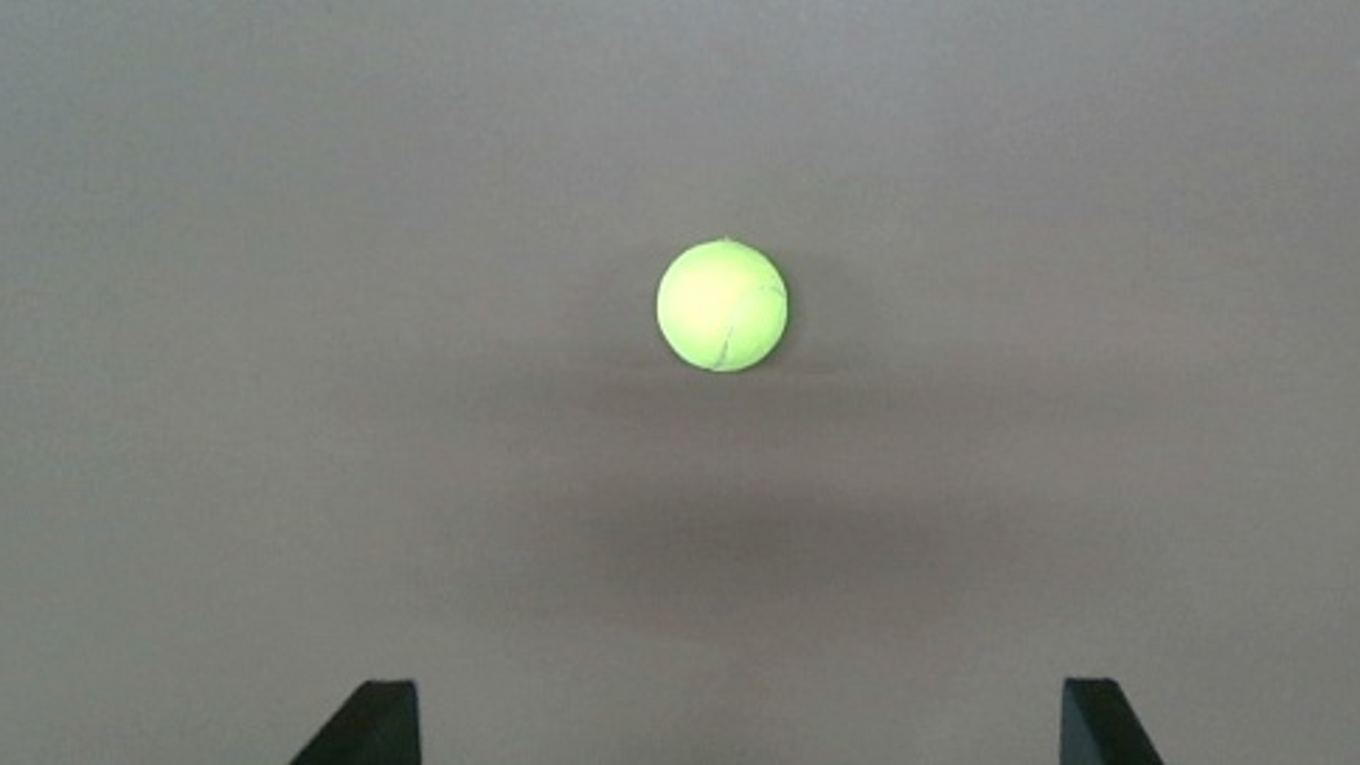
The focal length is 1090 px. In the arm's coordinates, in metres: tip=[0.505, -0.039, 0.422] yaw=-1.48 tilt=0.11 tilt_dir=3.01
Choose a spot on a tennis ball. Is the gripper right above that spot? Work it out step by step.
Tennis ball: pixel (723, 305)
Going straight down, the gripper lands at: (811, 249)
Gap right in the image ≈ -0.042 m
Gap up in the image ≈ -0.017 m
Image right, in the arm's axes = (cos(yaw), sin(yaw)) = (cos(-1.48), sin(-1.48)) = (0.091, -0.996)
Image up, in the arm's axes = (-sin(yaw), cos(yaw)) = (0.996, 0.091)
Move = gap right * image right + gap up * image up = -0.042 * (0.091, -0.996) + (-0.017) * (0.996, 0.091) = (-0.021, 0.040) m
Target = tip + move = (0.505, -0.039) + (-0.021, 0.040) = (0.484, 0.001) m
Distance to move = sqrt((-0.021)^2 + 0.040^2) = 0.045 m
Lined up (within 0.02 m)? 0.045 >= 0.02, so no
